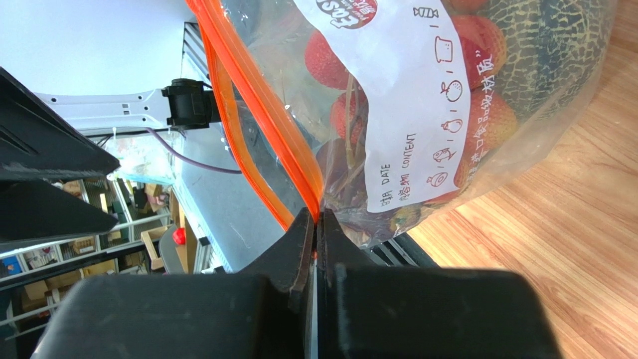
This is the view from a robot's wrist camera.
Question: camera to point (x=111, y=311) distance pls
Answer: Around 0.032 metres.

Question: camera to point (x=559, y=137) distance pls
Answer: Around 0.255 metres.

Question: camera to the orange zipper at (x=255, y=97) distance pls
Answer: Around 0.114 metres.

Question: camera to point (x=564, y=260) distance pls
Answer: Around 0.272 metres.

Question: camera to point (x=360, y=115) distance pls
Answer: Around 0.122 metres.

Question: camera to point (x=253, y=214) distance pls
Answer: Around 0.701 metres.

